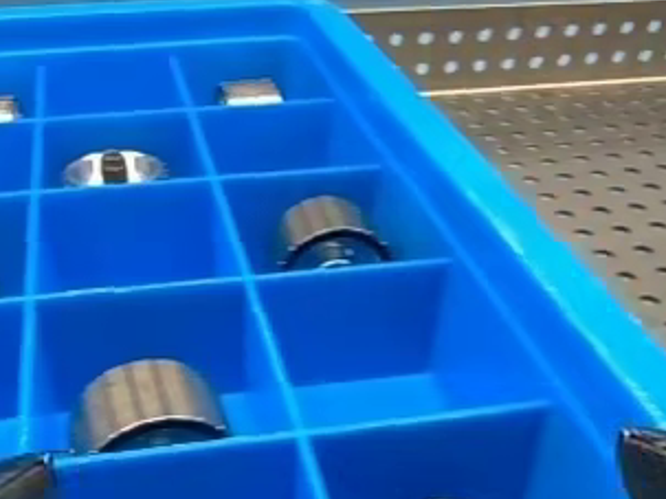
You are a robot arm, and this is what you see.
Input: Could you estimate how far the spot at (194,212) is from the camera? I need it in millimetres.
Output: The camera is 256 mm from the spot at (194,212).
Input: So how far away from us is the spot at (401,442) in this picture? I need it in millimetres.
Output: It's roughly 168 mm from the lens.
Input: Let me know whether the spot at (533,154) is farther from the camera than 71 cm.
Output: no
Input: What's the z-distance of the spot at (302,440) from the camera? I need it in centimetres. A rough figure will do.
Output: 16 cm, roughly.
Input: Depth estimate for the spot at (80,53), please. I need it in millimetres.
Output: It's about 335 mm away.
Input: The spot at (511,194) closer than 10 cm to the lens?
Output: no
